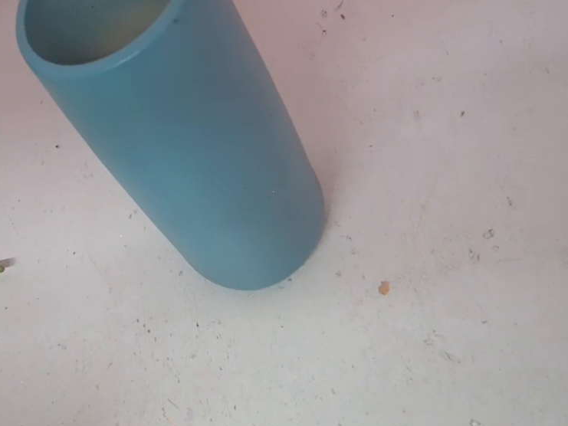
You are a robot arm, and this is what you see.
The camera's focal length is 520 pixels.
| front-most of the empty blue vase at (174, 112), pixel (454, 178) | The empty blue vase at (174, 112). |
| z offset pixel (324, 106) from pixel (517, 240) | 6 cm. |
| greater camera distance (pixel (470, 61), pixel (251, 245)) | Pixel (470, 61). |
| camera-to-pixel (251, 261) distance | 30 cm. |
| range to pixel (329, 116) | 38 cm. |
